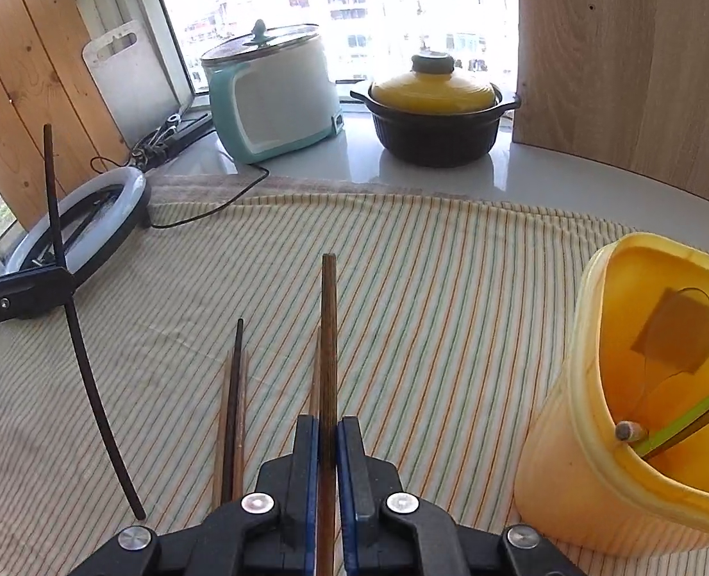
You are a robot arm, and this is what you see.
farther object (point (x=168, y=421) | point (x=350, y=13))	point (x=350, y=13)
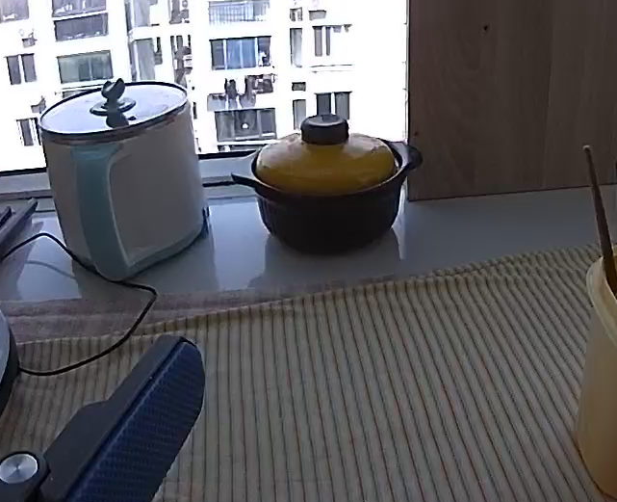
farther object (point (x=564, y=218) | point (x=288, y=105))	point (x=288, y=105)
